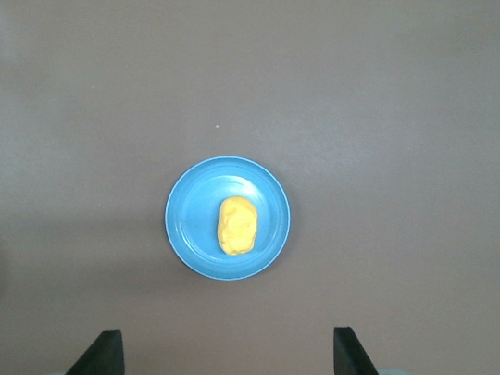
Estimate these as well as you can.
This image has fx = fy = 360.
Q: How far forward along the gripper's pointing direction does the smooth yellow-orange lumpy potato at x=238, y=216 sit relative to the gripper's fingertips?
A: 15.1 in
